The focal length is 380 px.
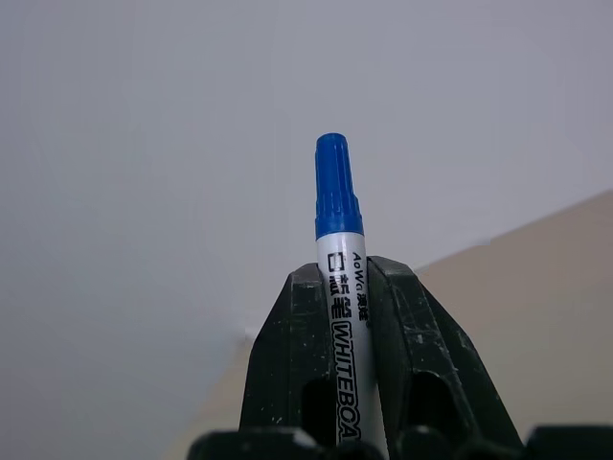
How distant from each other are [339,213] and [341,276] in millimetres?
18

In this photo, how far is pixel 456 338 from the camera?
0.213ft

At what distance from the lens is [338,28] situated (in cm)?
55.4

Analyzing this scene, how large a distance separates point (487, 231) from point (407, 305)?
0.596m

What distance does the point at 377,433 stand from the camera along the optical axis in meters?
0.081

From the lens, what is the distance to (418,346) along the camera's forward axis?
63 mm

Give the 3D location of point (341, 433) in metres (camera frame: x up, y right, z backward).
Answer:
(-0.043, 0.008, -0.079)

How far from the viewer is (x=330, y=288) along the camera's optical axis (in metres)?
0.090

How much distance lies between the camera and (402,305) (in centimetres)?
7.1

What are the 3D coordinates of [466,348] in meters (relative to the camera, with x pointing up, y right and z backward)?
(-0.020, 0.028, -0.064)

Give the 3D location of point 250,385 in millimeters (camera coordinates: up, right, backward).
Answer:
(-25, -9, -61)

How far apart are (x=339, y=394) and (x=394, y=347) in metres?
0.020

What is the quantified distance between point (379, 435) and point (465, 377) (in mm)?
33

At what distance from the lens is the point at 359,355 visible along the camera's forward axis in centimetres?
8.3

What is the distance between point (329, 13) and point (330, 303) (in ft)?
1.884

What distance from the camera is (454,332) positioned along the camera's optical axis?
0.066m

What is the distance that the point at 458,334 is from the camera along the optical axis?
66 mm
